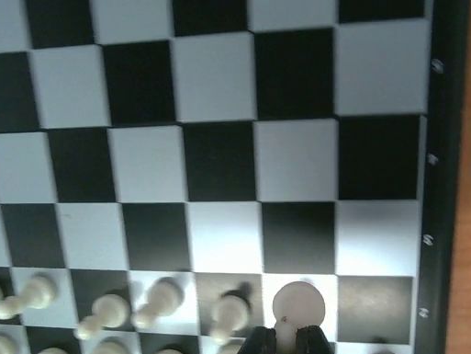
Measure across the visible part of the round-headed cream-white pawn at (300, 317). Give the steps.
Actual size ~ 1.4 cm
Edges: (276, 320), (324, 315)
Size in the image = sqrt((324 - 276)**2 + (320 - 315)**2) = 48 px
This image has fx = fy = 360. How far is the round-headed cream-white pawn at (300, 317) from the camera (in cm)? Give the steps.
Distance = focal length * actual size / size in the image = 360 * 1.4 / 48 = 10.5 cm
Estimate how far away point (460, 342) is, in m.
0.167
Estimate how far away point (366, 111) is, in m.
0.134
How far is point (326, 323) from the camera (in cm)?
15.7
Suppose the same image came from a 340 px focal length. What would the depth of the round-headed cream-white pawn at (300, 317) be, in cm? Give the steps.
Distance = focal length * actual size / size in the image = 340 * 1.4 / 48 = 9.9 cm
